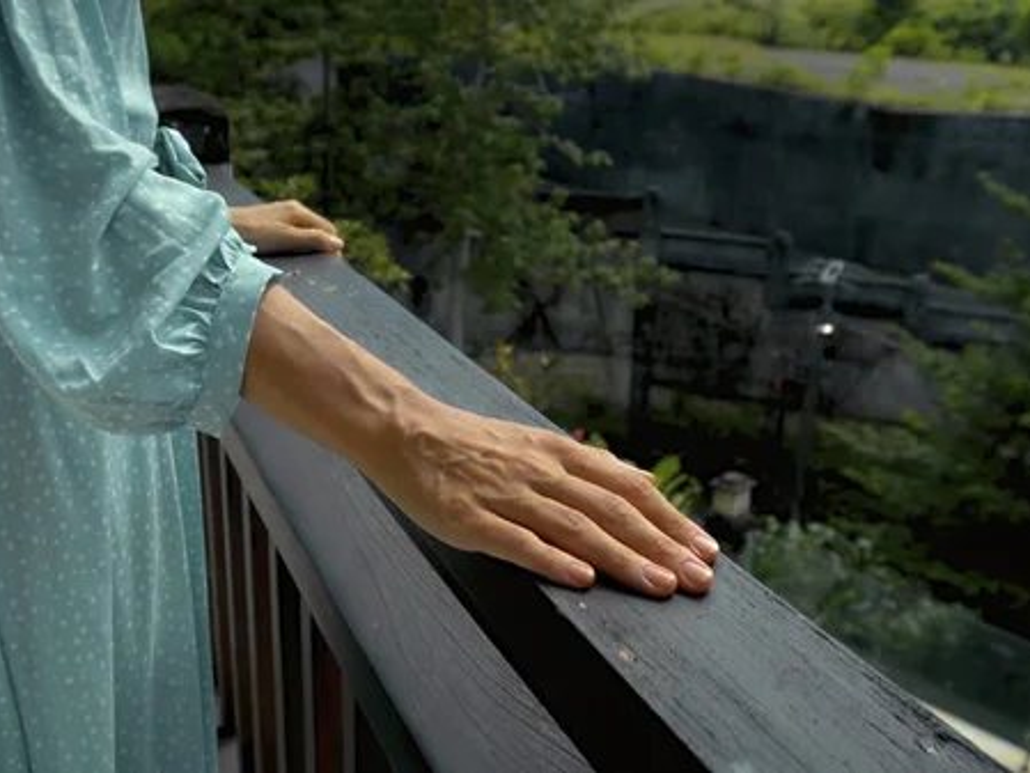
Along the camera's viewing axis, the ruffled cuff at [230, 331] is 0.94m out.
